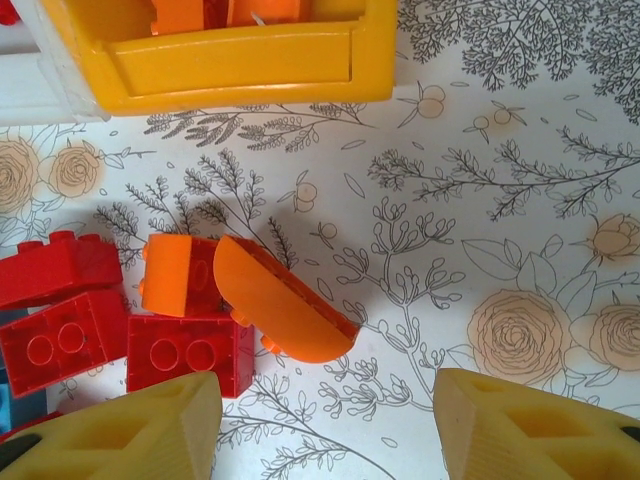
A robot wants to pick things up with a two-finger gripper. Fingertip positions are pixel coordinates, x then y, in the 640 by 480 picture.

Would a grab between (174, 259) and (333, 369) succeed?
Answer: No

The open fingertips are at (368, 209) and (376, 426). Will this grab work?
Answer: No

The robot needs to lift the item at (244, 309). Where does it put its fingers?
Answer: [[243, 413], [256, 214]]

